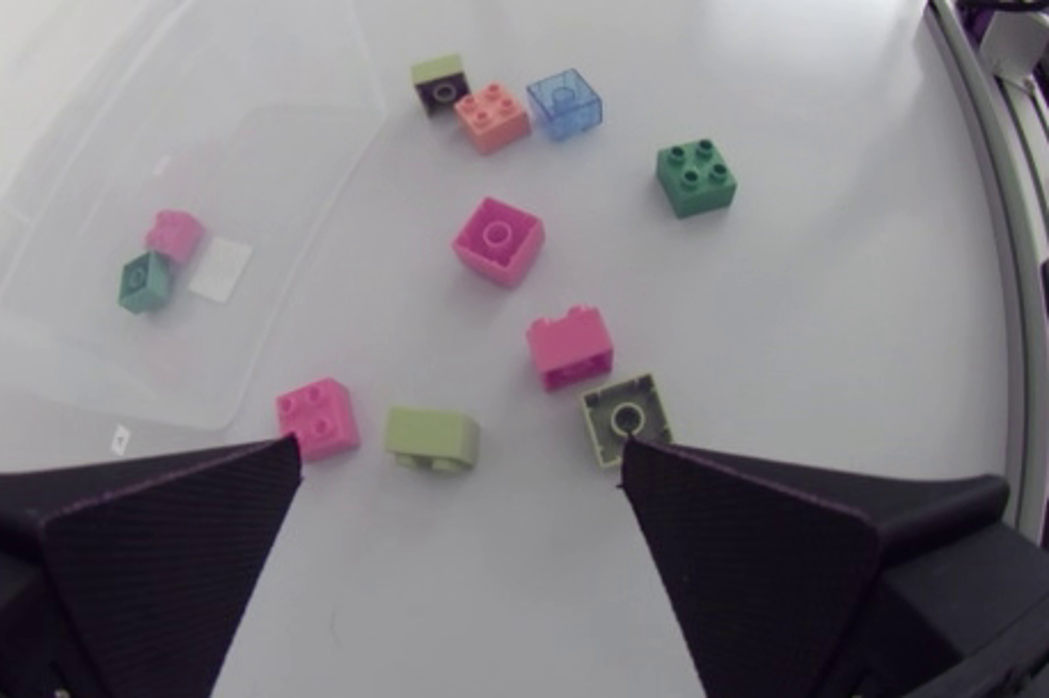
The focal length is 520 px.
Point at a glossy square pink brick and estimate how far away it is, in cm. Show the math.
Position in the image: (314, 410)
Endpoints: (307, 386), (328, 456)
Size in pixels = √((328 - 307)² + (456 - 386)²) = 73 px
Physical size ≈ 3.4 cm
Distance = focal length · physical size / size in pixels = 520 · 3.4 / 73 = 24.2 cm
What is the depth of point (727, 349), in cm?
21.2
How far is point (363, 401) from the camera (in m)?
0.247
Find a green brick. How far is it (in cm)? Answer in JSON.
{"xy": [692, 170], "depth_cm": 22.5}
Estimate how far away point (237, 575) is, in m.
0.075
